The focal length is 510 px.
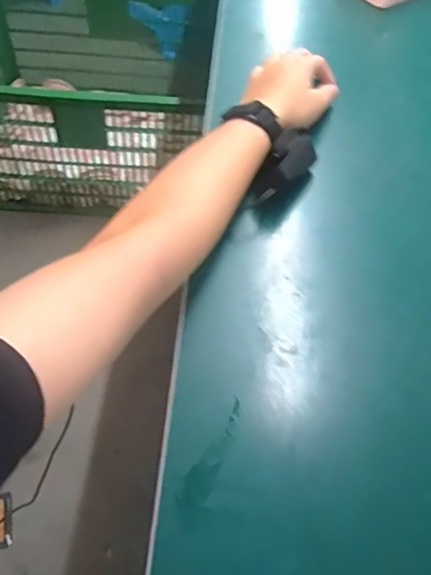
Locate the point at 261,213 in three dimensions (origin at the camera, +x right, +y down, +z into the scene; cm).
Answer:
(4.1, -6.6, 44.7)

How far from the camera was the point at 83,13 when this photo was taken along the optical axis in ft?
4.213

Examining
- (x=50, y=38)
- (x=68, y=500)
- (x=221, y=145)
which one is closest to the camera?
(x=221, y=145)

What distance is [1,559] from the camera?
3.215ft

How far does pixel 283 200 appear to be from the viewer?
1.501 feet

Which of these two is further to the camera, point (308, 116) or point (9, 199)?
point (9, 199)

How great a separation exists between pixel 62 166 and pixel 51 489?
70.1 cm

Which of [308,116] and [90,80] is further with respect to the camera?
[90,80]

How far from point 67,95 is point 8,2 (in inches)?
18.32

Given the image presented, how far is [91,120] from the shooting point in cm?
108.4

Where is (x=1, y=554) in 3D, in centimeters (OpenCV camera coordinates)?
(-37.9, 46.3, 98.2)

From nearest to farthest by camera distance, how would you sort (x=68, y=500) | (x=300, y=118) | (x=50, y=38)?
(x=300, y=118)
(x=68, y=500)
(x=50, y=38)

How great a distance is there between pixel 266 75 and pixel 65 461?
85.7 cm

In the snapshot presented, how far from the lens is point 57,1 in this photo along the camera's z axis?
4.187ft

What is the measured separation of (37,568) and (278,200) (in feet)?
2.769

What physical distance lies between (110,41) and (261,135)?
115.4 centimetres

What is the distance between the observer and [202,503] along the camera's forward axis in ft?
1.096

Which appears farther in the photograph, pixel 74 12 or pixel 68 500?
pixel 74 12

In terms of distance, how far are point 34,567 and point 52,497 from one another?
11.0 cm

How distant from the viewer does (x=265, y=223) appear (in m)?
0.454

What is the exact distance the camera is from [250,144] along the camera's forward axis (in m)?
0.427

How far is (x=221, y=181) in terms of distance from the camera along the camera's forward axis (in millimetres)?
395

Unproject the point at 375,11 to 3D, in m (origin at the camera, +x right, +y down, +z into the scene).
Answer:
(0.222, -0.379, 0.661)
